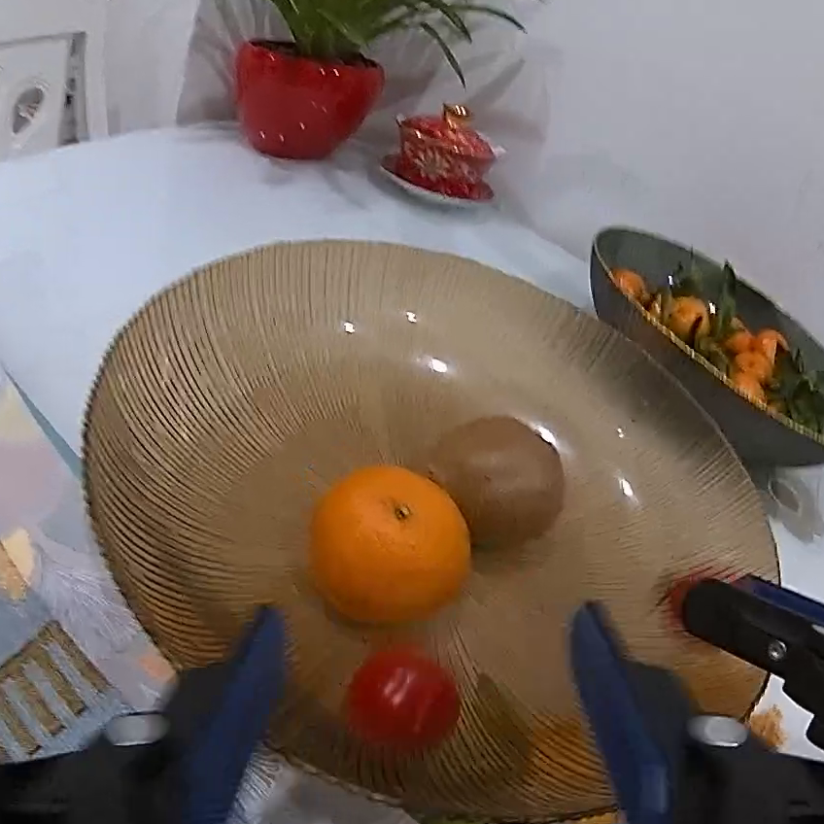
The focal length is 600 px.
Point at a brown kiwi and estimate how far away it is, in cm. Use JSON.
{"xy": [504, 480], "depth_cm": 24.0}
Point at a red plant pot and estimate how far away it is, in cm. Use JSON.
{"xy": [309, 94], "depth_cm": 47.8}
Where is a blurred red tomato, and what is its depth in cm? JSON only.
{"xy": [402, 695], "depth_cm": 15.8}
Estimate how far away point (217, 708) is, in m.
0.082
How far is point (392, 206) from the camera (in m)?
0.526
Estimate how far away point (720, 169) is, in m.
0.462
